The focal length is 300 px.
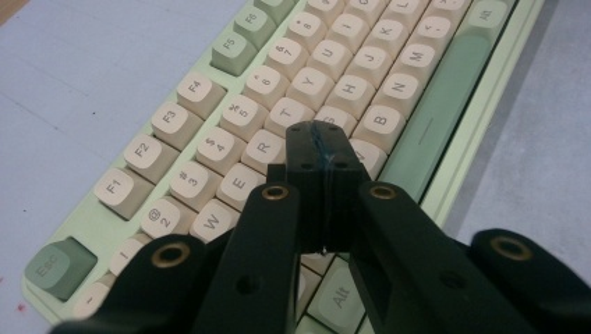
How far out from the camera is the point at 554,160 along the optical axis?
135 millimetres

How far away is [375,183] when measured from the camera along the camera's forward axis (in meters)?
0.081

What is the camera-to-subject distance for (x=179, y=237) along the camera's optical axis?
0.217ft

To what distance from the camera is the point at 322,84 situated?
0.455 ft

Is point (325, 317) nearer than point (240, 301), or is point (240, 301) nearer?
point (240, 301)

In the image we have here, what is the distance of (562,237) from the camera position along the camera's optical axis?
0.122 metres

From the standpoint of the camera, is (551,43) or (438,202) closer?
(438,202)

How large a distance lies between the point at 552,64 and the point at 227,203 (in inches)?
6.94

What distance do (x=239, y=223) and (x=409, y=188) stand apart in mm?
73

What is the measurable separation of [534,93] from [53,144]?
0.285m

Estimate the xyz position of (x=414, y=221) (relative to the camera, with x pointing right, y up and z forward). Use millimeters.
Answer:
(26, -12, 67)

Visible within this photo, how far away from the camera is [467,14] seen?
14.5cm

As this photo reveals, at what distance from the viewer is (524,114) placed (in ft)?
0.480

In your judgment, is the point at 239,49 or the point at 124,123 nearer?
the point at 239,49

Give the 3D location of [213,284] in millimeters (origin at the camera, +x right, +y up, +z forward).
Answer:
(-14, -20, 52)

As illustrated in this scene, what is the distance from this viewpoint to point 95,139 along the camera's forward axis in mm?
194

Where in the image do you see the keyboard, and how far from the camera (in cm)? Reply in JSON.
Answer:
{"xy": [230, 110], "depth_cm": 13.6}

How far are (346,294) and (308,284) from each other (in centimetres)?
1.3
